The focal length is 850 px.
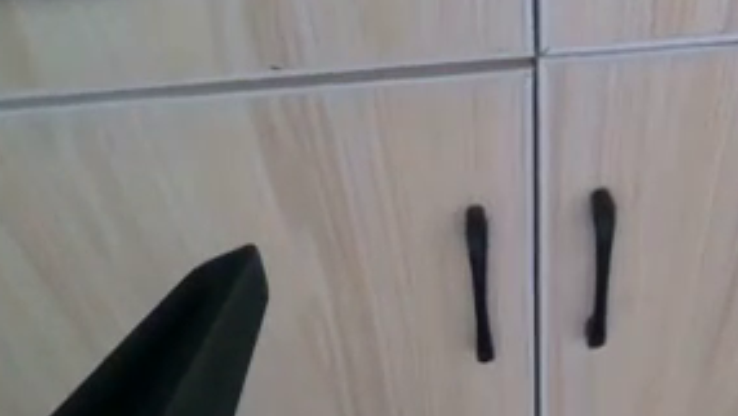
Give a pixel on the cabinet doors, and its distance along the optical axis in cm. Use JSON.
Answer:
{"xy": [540, 306], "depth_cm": 55.1}

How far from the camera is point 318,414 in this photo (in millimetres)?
637

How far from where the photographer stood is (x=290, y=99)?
0.427 meters

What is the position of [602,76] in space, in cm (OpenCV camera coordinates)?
(11.7, -6.6, 42.0)

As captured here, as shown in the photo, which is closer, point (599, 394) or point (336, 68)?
point (336, 68)

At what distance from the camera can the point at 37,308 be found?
538 millimetres

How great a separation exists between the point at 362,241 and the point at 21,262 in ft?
0.606

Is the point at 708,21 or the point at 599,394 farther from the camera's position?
the point at 599,394

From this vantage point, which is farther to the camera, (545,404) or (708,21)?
(545,404)

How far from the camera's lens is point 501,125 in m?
0.441

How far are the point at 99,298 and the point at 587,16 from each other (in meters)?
0.325

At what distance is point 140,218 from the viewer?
0.483 m

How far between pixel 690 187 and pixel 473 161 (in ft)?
0.436

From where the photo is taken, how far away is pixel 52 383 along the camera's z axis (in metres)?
0.597

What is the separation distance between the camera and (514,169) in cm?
46.3

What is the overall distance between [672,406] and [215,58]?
0.457 metres

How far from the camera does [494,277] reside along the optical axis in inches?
20.78

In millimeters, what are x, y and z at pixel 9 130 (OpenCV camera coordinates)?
(-163, -34, 439)
